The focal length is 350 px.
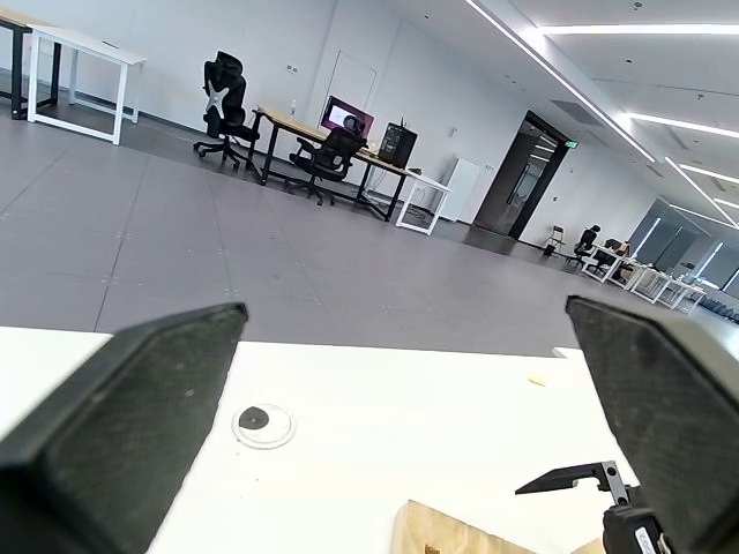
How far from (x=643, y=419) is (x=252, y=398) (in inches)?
15.30

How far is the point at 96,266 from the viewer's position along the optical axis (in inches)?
60.13

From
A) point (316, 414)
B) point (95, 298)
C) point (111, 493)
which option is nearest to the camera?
point (111, 493)

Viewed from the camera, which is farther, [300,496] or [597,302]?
[300,496]

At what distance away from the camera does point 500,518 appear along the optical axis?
1.255ft

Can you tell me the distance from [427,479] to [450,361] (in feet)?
0.914

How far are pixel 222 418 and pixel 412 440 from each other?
22.2cm

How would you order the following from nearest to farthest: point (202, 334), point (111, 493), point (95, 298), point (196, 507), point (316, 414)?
point (111, 493)
point (202, 334)
point (196, 507)
point (316, 414)
point (95, 298)

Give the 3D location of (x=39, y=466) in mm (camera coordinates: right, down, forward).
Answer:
(-42, 21, 41)

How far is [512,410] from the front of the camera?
1.932 ft

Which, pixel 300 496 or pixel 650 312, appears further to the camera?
pixel 300 496

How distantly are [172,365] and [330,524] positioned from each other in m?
0.304

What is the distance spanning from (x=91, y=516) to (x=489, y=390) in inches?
24.43

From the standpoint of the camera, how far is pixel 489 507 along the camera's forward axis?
0.392m

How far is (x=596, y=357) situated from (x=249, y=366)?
0.416m

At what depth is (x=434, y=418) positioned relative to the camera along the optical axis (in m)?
0.489

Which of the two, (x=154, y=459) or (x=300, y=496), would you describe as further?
(x=300, y=496)

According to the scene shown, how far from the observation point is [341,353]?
1.735ft

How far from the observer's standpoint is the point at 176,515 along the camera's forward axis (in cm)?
26.3

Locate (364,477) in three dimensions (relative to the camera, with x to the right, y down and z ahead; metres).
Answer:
(-0.028, 0.189, 0.360)

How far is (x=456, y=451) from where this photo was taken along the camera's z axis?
448mm

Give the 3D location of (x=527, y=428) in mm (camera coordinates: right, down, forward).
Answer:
(216, 215, 558)

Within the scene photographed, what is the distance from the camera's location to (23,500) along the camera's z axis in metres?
0.041
